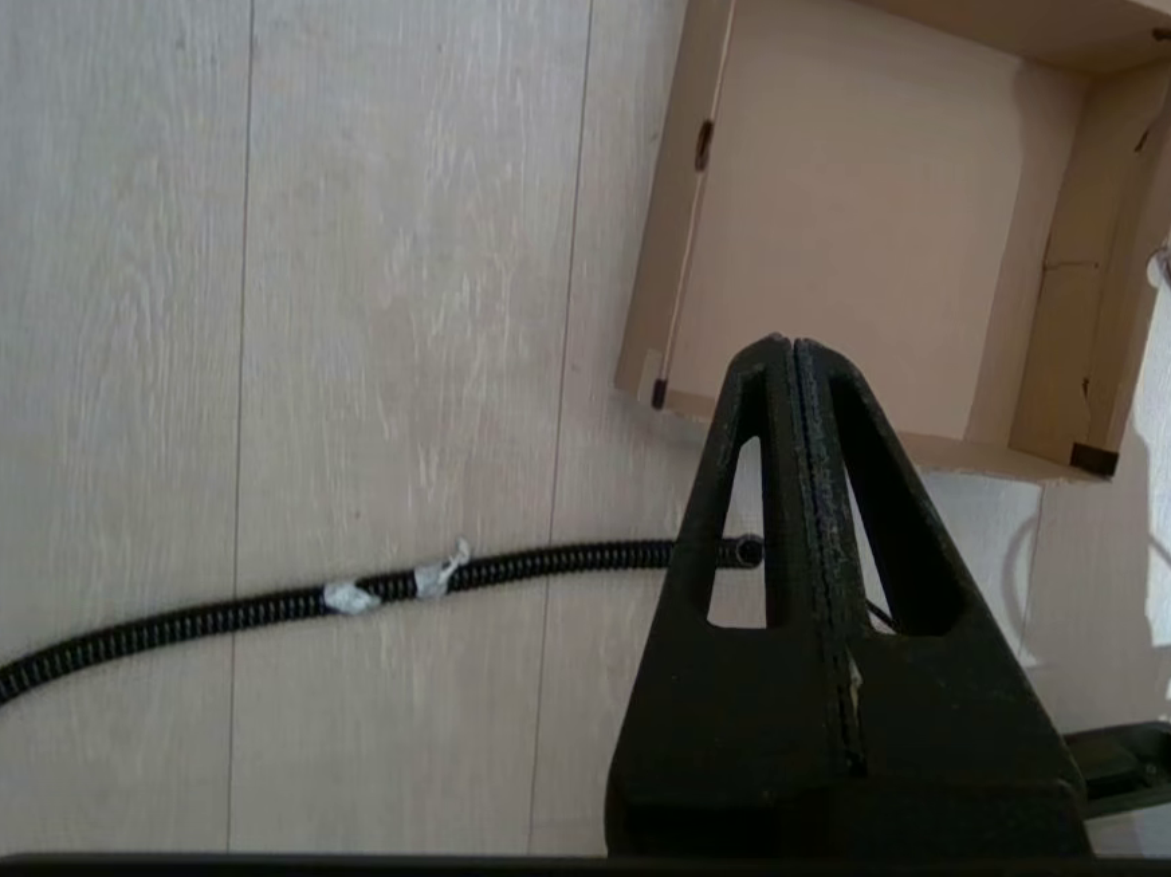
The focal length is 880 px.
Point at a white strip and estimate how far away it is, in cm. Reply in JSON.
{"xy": [431, 573], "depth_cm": 58.6}
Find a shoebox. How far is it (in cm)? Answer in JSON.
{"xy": [944, 67], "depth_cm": 65.0}
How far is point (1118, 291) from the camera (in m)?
0.613
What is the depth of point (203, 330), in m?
0.544
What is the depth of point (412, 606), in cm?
60.5
